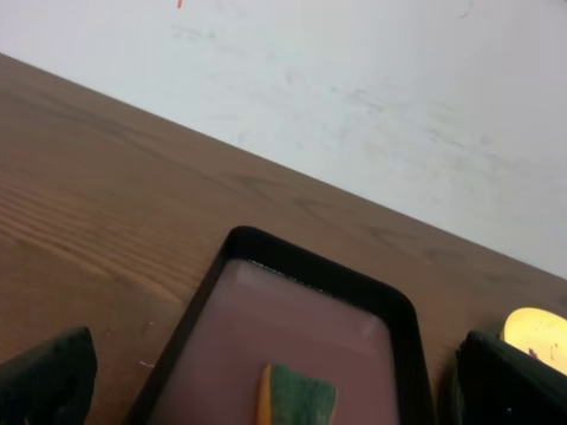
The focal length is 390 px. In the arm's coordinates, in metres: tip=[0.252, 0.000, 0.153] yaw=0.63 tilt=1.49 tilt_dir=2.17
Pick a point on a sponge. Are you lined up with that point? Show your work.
Sponge: at (298, 396)
Going straight down, the gripper lands: below the image
Offset right in the image ~ 0.068 m
Offset up in the image ~ 0.088 m
Image right, in the arm's axes = (cos(yaw), sin(yaw)) = (cos(0.63), sin(0.63)) = (0.808, 0.589)
Image up, in the arm's axes = (-sin(yaw), cos(yaw)) = (-0.589, 0.808)
Move = offset right * image right + offset up * image up = 0.068 * (0.808, 0.589) + 0.088 * (-0.589, 0.808) = (0.003, 0.111) m
Goal = tip + move = (0.252, 0.000) + (0.003, 0.111) = (0.255, 0.111) m
Distance to move = sqrt(0.003**2 + 0.111**2) = 0.111 m
Lined up (within 0.02 m)? 0.111 >= 0.02, so no
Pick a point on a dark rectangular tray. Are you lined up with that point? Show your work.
Dark rectangular tray: at (405, 325)
Going straight down, the gripper lands: below the image
Offset right in the image ~ 0.180 m
Offset up in the image ~ 0.188 m
Image right, in the arm's axes = (cos(yaw), sin(yaw)) = (cos(0.63), sin(0.63)) = (0.808, 0.589)
Image up, in the arm's axes = (-sin(yaw), cos(yaw)) = (-0.589, 0.808)
Move = offset right * image right + offset up * image up = 0.180 * (0.808, 0.589) + 0.188 * (-0.589, 0.808) = (0.035, 0.258) m
Goal = tip + move = (0.252, 0.000) + (0.035, 0.258) = (0.287, 0.258) m
Distance to move = sqrt(0.035**2 + 0.258**2) = 0.260 m
Lined up (within 0.02 m)? 0.260 >= 0.02, so no
